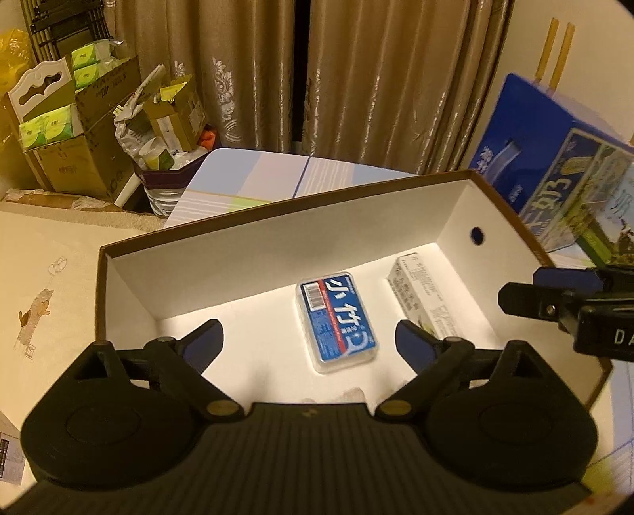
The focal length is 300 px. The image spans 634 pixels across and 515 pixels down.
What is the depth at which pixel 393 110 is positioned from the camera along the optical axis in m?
1.19

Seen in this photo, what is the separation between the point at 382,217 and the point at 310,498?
246 millimetres

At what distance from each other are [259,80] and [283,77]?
116mm

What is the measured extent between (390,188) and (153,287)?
0.21 meters

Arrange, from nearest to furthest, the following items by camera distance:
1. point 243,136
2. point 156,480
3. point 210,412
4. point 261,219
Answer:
point 156,480 → point 210,412 → point 261,219 → point 243,136

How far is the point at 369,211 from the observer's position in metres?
0.25

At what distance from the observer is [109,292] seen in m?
0.17

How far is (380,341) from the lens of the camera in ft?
0.88

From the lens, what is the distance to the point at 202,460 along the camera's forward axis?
0.139 ft

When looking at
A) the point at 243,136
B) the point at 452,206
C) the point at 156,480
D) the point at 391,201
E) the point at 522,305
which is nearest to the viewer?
the point at 156,480

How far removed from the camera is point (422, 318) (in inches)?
10.07

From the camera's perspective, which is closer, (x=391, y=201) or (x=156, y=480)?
(x=156, y=480)

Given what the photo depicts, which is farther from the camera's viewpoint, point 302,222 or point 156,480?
point 302,222

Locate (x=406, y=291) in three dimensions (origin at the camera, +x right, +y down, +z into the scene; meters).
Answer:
(0.094, 0.039, 0.276)

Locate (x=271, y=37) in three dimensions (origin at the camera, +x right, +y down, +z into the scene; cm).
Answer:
(-15.9, -87.6, 97.5)

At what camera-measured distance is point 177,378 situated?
0.229ft

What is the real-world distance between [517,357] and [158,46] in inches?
62.82

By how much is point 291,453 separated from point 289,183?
1.243 ft

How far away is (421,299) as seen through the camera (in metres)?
0.26

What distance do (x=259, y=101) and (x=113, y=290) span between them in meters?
1.26

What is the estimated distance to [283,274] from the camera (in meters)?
0.27

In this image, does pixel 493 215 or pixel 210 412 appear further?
pixel 493 215

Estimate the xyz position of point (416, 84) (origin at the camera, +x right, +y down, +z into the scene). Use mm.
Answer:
(458, -717, 1070)
